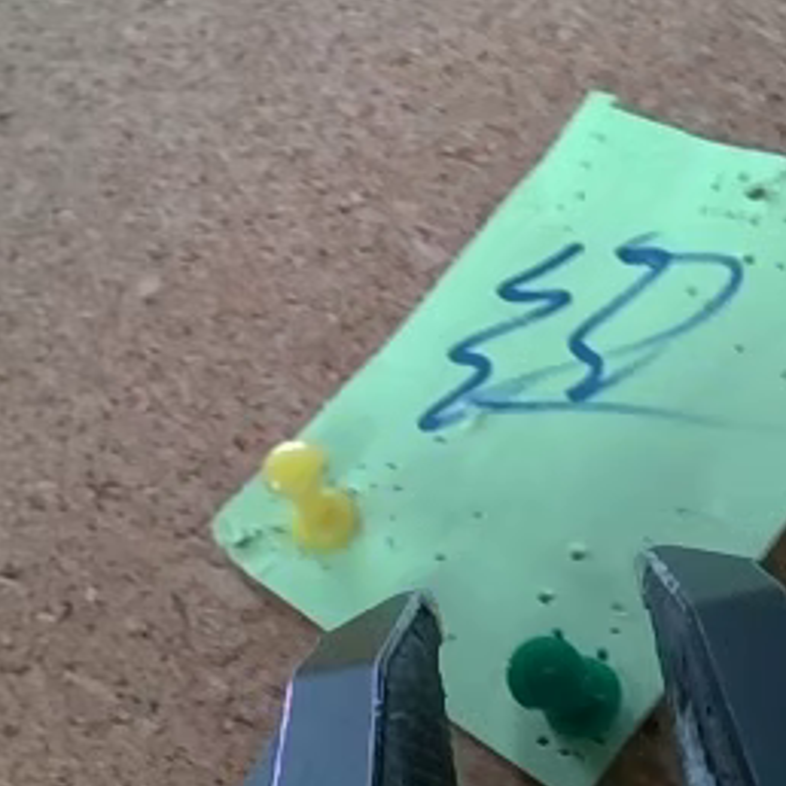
Question: Camera distance of the yellow pushpin at [309, 498], in meters?
Answer: ~0.134m

Question: What is the maximum extent of the green pushpin at [562, 686], in meters?
Answer: ~0.012m

Question: which is nearer, the green pushpin at [562, 686] or the green note
Answer: the green pushpin

